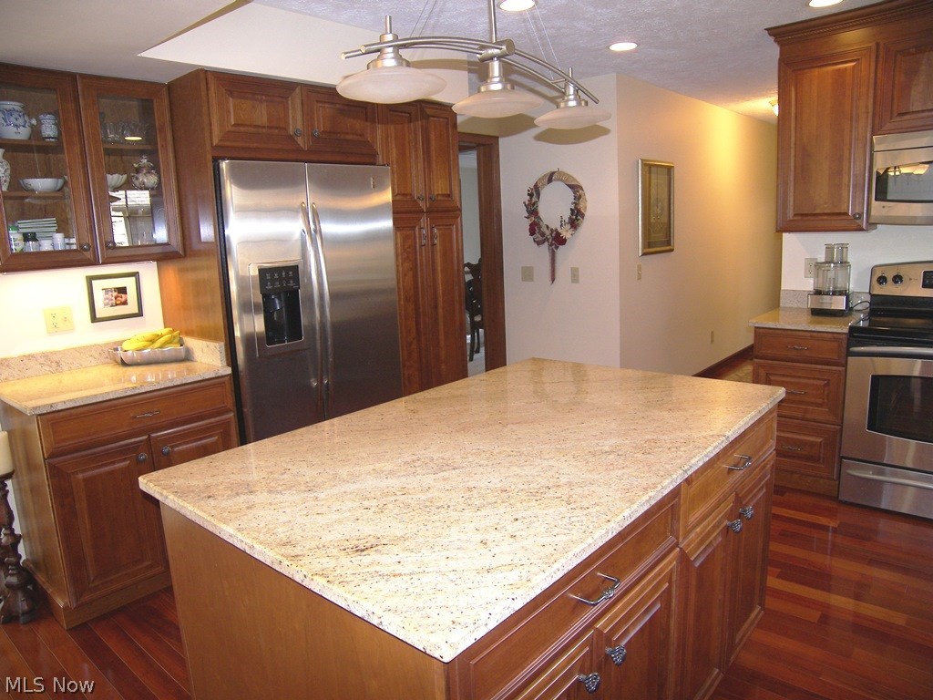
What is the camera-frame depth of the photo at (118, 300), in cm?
298.2
